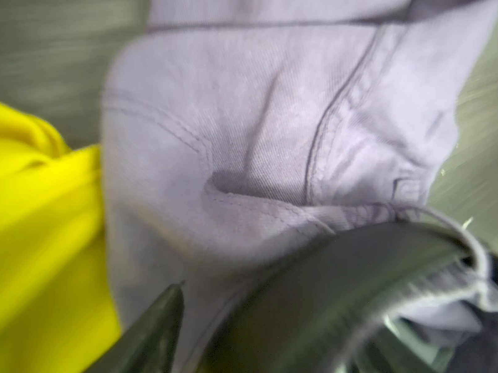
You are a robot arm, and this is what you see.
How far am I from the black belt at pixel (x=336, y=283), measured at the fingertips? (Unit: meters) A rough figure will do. 0.04m
